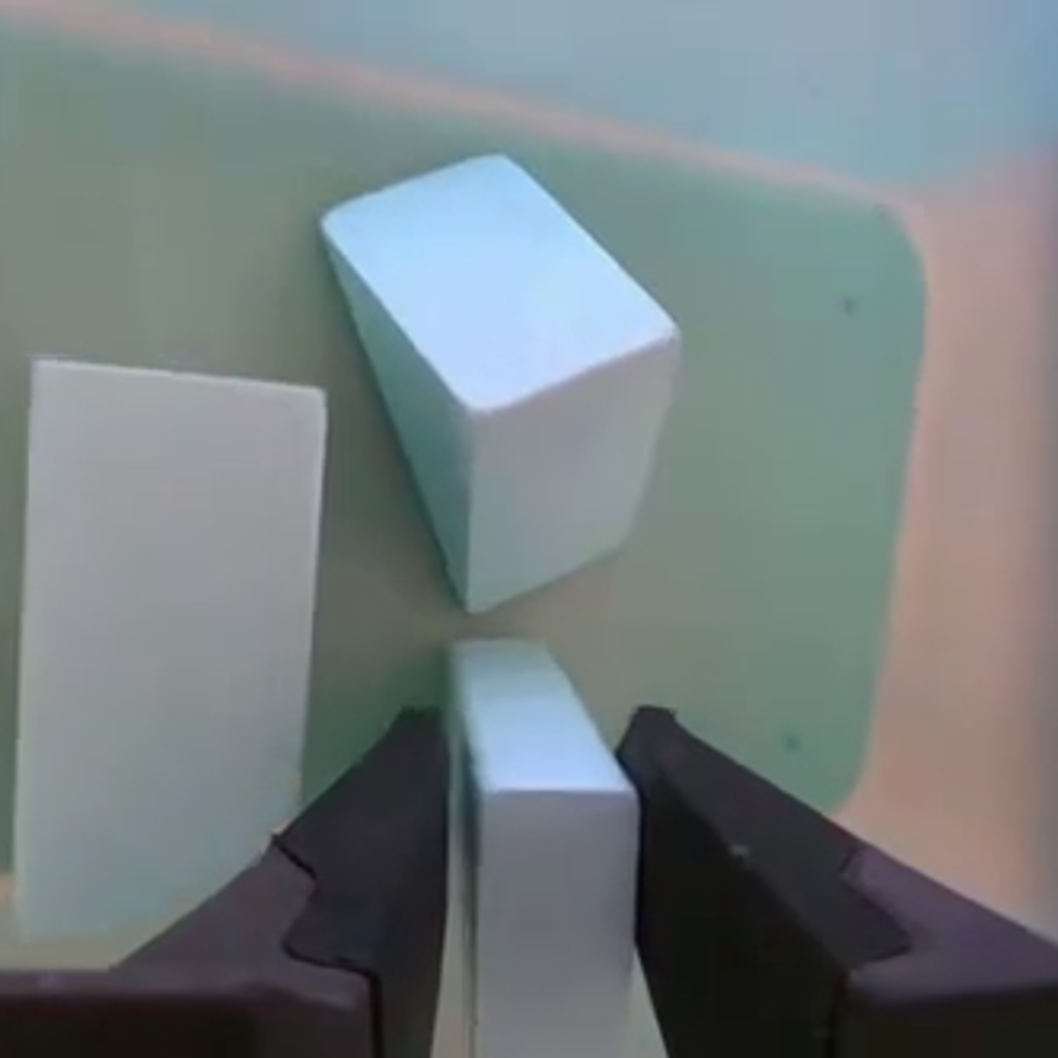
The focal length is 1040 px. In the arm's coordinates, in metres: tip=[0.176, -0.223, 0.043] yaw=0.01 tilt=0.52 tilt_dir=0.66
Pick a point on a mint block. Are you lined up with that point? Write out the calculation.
Mint block: pixel (543, 836)
Where the gripper would land: (518, 763)
Gap right in the picture: about -0.008 m (as if seen from straight overhead; perspective puts the point's pixel right of the landing spot)
Gap up in the picture: about -0.002 m
Picture right, in the arm's axes = (cos(yaw), sin(yaw)) = (cos(0.01), sin(0.01)) = (1.000, 0.010)
Picture up, in the arm's axes = (-sin(yaw), cos(yaw)) = (-0.010, 1.000)
Move = gap right * picture right + gap up * picture up = -0.008 * (1.000, 0.010) + (-0.002) * (-0.010, 1.000) = (-0.008, -0.002) m
Target = tip + move = (0.176, -0.223) + (-0.008, -0.002) = (0.168, -0.225) m
Length of the move = sqrt((-0.008)^2 + (-0.002)^2) = 0.008 m
Lined up (within 0.02 m)? 0.008 < 0.02, so yes
